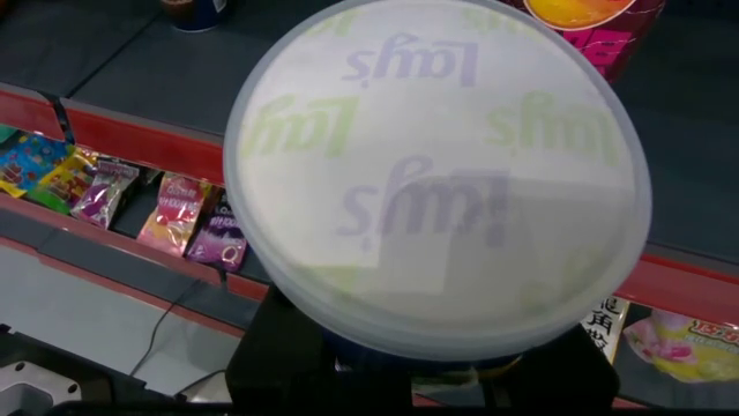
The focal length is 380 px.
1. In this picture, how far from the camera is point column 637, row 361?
59.2 cm
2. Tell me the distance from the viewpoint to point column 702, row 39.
35.7 cm
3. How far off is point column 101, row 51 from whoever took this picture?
40.6 cm
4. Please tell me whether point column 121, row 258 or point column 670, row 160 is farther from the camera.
Point column 121, row 258
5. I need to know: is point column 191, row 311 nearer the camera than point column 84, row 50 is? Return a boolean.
False
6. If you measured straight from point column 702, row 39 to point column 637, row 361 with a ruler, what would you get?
47.5 cm
